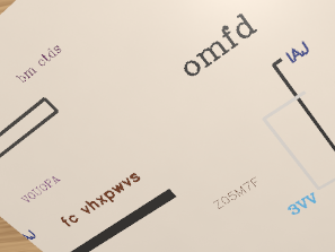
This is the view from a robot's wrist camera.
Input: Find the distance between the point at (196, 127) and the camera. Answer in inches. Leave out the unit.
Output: 8.7
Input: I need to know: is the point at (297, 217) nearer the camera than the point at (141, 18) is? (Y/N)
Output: N.
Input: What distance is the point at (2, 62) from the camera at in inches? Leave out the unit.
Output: 8.6
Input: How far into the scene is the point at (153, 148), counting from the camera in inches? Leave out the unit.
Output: 9.0
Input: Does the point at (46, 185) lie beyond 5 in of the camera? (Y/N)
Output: Y.
